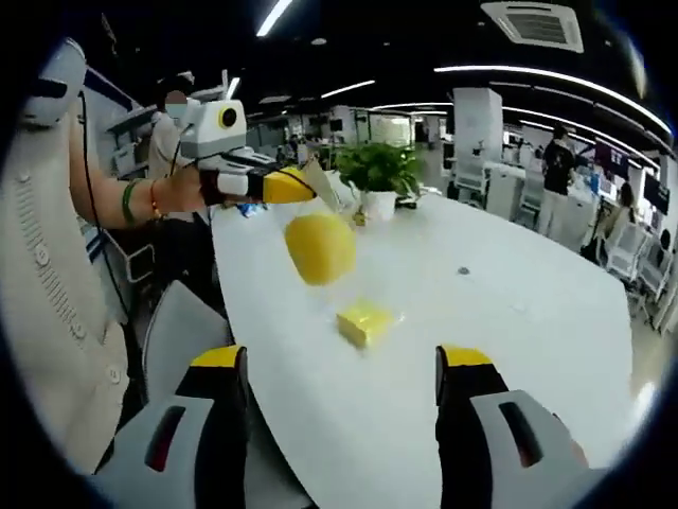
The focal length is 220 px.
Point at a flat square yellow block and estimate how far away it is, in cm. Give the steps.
Pixel: (363, 321)
Edges: (344, 336), (379, 308)
Apparent size = sqrt((379 - 344)**2 + (336 - 308)**2) = 45 px
True size ~ 8.8 cm
Distance from the camera = focal length * true size / apparent size = 220 * 8.8 / 45 = 43.0 cm
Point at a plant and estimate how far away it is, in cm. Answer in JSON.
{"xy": [379, 170], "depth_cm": 77.5}
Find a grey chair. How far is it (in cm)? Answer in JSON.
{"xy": [185, 329], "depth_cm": 31.9}
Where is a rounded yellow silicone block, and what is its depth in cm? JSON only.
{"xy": [320, 247], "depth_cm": 20.6}
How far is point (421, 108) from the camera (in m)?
4.85
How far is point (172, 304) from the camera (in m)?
0.32
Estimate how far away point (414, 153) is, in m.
0.78
